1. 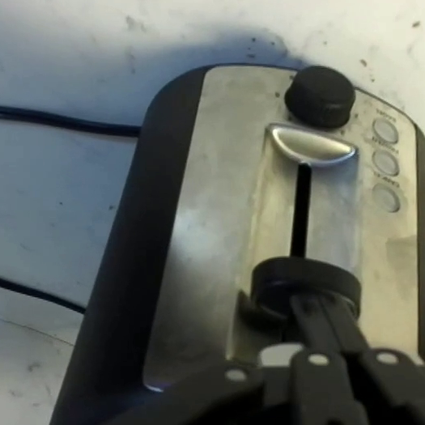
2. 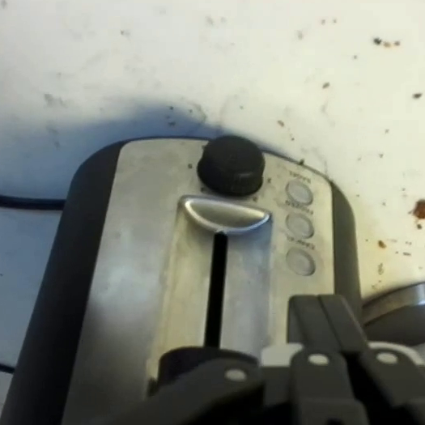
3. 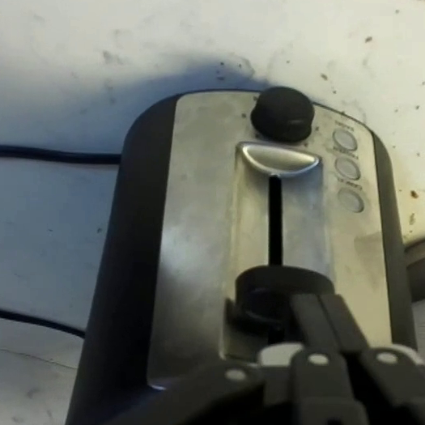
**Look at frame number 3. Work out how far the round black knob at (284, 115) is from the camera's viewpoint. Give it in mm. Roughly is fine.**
257 millimetres

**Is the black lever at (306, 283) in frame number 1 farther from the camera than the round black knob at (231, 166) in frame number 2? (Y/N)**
N

